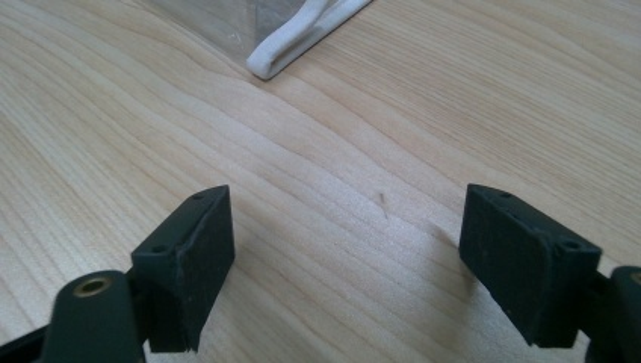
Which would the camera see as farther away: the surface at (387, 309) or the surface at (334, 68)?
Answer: surface at (334, 68)
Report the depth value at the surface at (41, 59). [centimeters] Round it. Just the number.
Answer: 14
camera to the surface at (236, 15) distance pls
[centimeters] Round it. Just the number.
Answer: 16
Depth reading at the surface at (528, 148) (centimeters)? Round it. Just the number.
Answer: 12
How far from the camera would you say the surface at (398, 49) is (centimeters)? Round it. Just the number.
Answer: 15
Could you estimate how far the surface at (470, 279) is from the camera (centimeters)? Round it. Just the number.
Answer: 10
